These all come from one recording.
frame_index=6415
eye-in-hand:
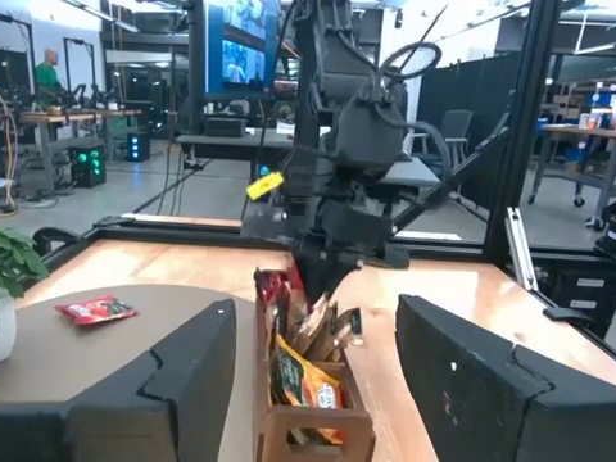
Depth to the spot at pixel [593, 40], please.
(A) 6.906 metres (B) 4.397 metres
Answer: (B)
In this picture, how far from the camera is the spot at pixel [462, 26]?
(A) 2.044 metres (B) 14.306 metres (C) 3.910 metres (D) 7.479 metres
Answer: (C)
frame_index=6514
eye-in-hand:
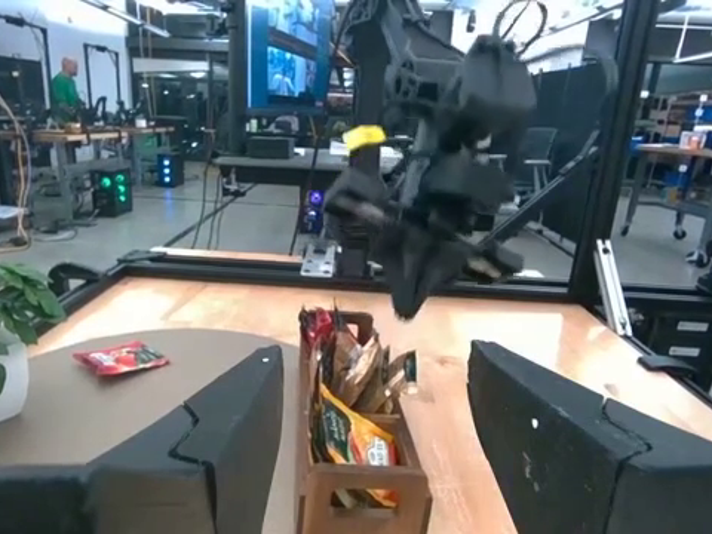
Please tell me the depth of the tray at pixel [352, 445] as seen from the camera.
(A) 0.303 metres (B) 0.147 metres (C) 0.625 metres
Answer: (A)
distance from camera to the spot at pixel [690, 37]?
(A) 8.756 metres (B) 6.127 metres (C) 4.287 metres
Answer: (C)
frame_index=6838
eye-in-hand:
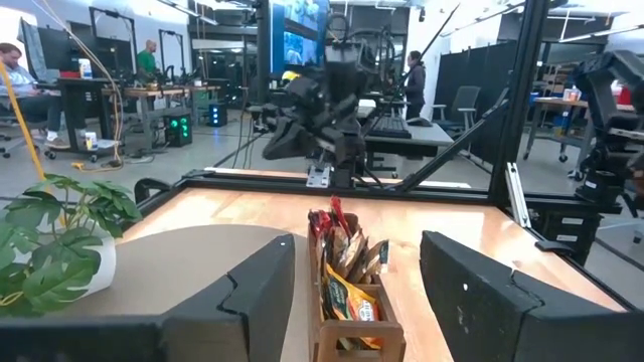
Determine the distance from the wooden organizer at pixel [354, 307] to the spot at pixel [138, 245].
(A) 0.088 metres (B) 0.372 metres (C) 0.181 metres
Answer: (B)
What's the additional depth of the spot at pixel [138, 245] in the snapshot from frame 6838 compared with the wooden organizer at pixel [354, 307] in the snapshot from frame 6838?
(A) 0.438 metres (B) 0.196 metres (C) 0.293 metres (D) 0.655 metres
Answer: (B)
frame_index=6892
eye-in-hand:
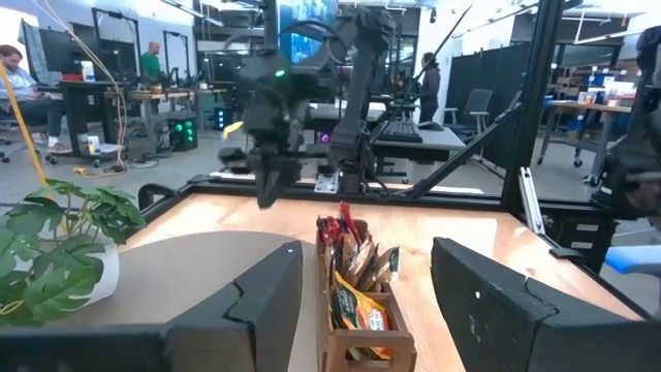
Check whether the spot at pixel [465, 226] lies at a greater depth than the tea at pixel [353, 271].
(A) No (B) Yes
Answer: (B)
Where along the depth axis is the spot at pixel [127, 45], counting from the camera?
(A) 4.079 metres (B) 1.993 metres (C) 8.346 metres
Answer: (A)
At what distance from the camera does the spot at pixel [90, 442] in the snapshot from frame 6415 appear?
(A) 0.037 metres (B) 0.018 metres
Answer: (A)
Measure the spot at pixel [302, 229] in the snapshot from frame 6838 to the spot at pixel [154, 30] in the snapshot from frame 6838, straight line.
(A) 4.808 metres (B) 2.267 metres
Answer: (A)
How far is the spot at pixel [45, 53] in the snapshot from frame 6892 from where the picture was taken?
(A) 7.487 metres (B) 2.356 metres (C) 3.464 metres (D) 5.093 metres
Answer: (C)
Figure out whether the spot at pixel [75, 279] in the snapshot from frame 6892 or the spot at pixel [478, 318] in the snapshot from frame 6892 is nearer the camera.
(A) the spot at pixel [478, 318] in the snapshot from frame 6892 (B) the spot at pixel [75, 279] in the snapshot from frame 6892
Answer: (A)
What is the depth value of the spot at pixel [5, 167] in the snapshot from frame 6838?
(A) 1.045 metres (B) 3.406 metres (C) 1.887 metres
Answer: (B)
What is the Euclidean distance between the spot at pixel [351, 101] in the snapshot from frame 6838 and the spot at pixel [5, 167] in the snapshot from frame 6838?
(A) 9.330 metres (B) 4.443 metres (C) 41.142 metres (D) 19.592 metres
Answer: (B)
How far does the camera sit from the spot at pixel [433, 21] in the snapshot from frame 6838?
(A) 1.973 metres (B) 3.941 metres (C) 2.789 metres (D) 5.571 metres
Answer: (B)
